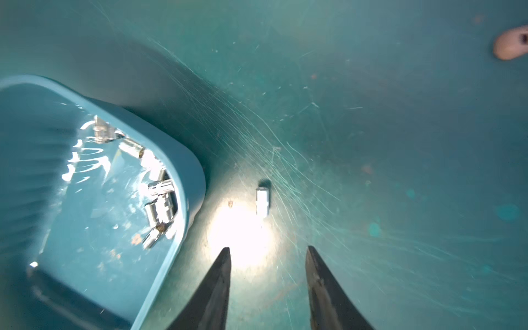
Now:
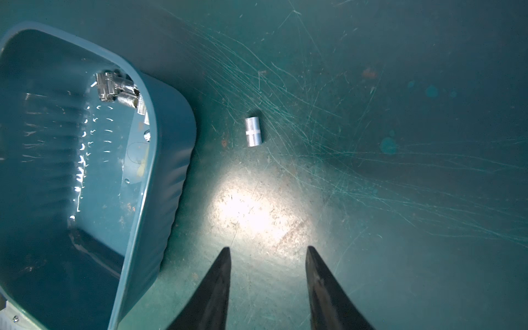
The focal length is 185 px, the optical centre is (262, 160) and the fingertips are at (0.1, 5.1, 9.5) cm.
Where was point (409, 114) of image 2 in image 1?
[392, 207]
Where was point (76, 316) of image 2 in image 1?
out of view
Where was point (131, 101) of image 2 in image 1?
[136, 151]
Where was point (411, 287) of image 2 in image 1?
out of view
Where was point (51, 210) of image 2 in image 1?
[12, 252]
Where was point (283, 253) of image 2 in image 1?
[279, 306]
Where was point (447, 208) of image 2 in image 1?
[409, 282]
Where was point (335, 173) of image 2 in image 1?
[329, 246]
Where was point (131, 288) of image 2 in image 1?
out of view
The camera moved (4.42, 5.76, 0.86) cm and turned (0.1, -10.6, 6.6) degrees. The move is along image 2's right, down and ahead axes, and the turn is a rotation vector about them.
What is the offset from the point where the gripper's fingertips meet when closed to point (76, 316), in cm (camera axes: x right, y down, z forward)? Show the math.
In image 1: out of view, so can't triangulate
Depth ~ 18.4 cm
Right of the camera ~ -18.5 cm
Down from the camera ~ 14.5 cm
From the fingertips = (right, down, depth) - fingertips = (-18.5, 14.5, 18.4) - (0.1, 5.1, 9.5) = (-18.6, 9.4, 8.9) cm
Between the fingers? no
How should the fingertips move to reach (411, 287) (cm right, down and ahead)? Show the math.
In image 1: out of view, so can't triangulate
Depth ~ 15.1 cm
Right of the camera ~ 12.2 cm
Down from the camera ~ 9.7 cm
From the fingertips = (right, down, depth) - fingertips = (12.2, 9.7, 15.1) - (0.1, 5.1, 9.5) = (12.1, 4.6, 5.6) cm
Between the fingers? no
